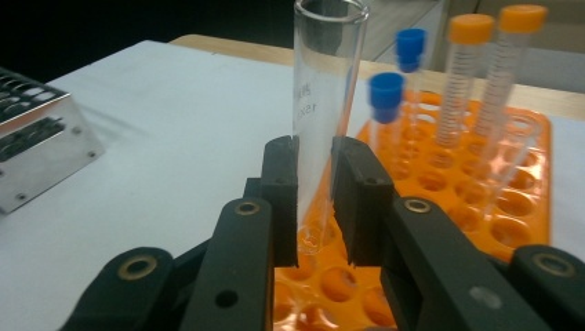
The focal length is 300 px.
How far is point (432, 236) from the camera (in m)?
0.062
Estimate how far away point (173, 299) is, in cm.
5.8
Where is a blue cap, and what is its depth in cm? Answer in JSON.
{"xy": [411, 37], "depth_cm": 15.8}
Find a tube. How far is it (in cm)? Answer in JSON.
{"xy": [469, 25], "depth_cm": 16.3}
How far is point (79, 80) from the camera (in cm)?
49.2
